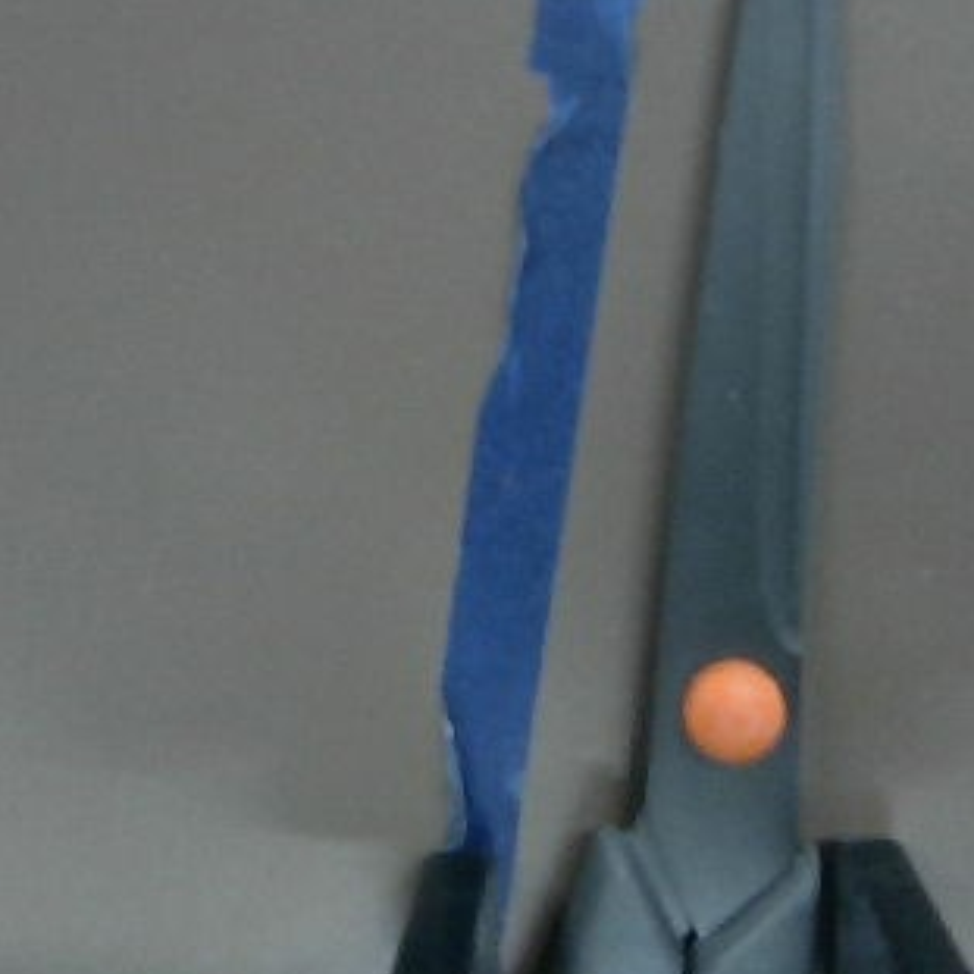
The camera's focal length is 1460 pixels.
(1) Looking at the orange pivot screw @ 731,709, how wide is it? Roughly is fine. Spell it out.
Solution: one centimetre
